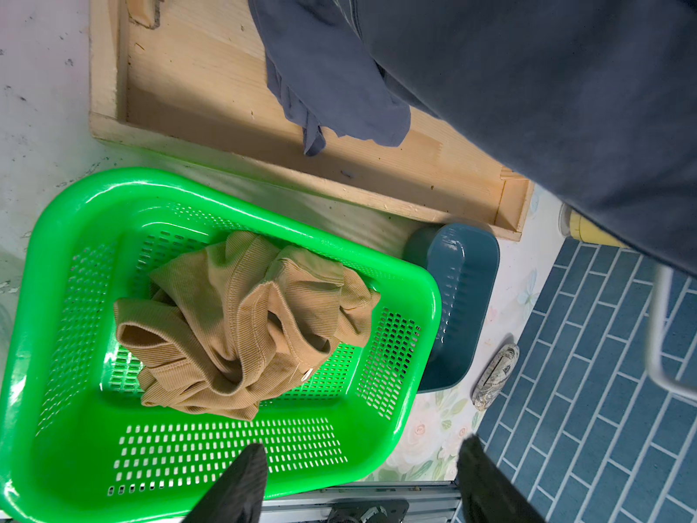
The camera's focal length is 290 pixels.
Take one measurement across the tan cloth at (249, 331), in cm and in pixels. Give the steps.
True size ~ 18.8 cm
Opposite edges: (197, 251), (288, 390)
Apparent size = sqrt((288 - 197)**2 + (390 - 251)**2) = 166 px
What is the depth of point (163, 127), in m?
0.264
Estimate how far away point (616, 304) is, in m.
0.652
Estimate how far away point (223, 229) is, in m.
0.295
